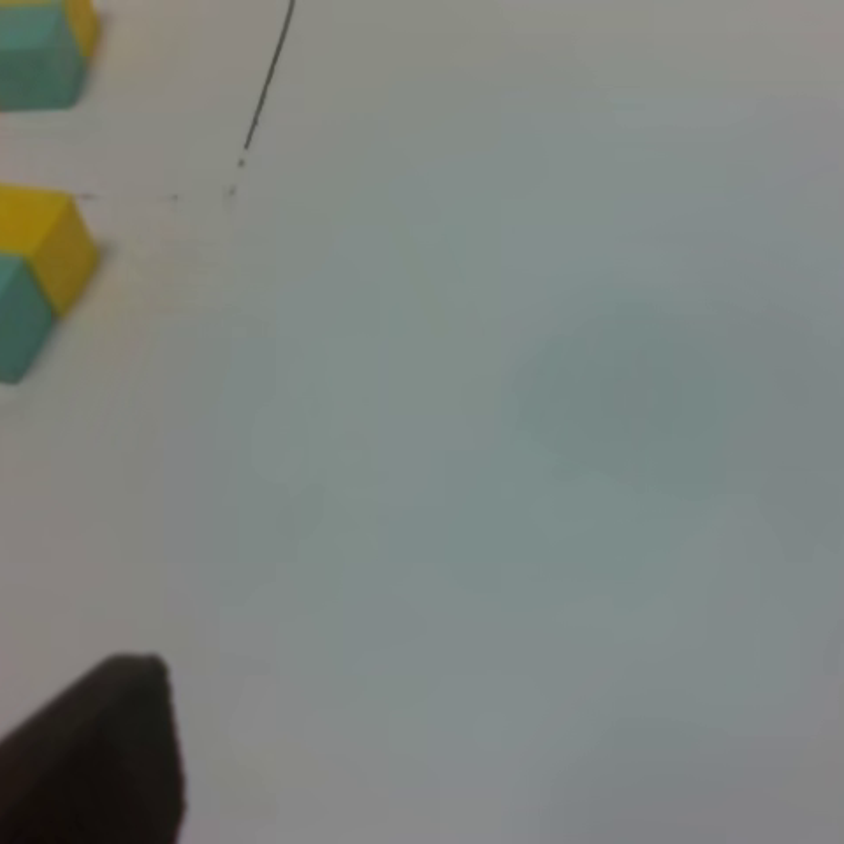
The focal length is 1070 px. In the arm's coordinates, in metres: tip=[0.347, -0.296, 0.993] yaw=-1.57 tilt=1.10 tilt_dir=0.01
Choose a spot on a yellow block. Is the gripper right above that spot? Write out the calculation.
Yellow block: pixel (25, 238)
Going straight down, the gripper lands: below the picture
Offset right in the picture ≈ -0.188 m
Offset up in the picture ≈ 0.290 m
Picture right, in the arm's axes = (cos(yaw), sin(yaw)) = (cos(-1.57), sin(-1.57)) = (0.001, -1.000)
Picture up, in the arm's axes = (-sin(yaw), cos(yaw)) = (1.000, 0.001)
Move = offset right · picture right + offset up · picture up = -0.188 · (0.001, -1.000) + 0.290 · (1.000, 0.001) = (0.290, 0.188) m
Goal = tip + move = (0.347, -0.296) + (0.290, 0.188) = (0.637, -0.108) m
Distance to move = √(0.290² + 0.188²) = 0.346 m
Lined up (within 0.02 m)? 0.346 ≥ 0.02, so no
